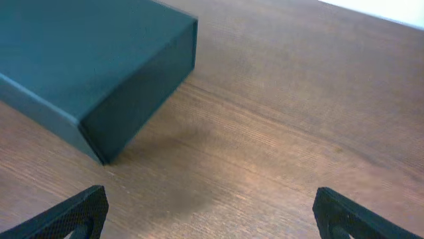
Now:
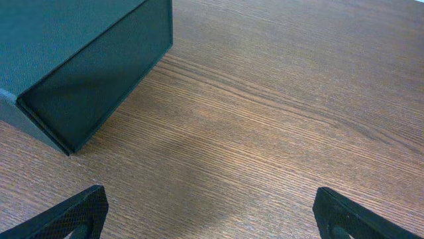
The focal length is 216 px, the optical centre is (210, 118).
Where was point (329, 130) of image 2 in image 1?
[333, 154]
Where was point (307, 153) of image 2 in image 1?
[311, 174]
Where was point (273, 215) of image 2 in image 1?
[279, 229]
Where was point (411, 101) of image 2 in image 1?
[414, 130]
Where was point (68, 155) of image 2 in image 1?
[104, 165]
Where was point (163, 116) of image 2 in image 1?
[184, 134]
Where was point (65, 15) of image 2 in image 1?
[112, 50]
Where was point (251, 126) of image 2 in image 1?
[262, 147]
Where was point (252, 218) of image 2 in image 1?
[260, 230]
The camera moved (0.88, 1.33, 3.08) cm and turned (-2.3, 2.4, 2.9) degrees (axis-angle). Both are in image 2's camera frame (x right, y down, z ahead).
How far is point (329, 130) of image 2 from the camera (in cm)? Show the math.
Match in image 1: (333, 154)
Lens distortion: small
With the camera's turn undone = (333, 154) rotated by (2.3, -2.4, -2.9) degrees = (322, 139)
Disparity in y = 139 - 130 = 9 px, too small to triangulate
Estimated depth ≈ 24.7 cm
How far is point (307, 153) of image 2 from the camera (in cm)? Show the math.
Match in image 1: (311, 174)
Lens distortion: small
With the camera's turn undone = (311, 174) rotated by (2.3, -2.4, -2.9) degrees = (302, 159)
Disparity in y = 159 - 153 = 6 px, too small to triangulate
Estimated depth ≈ 22.7 cm
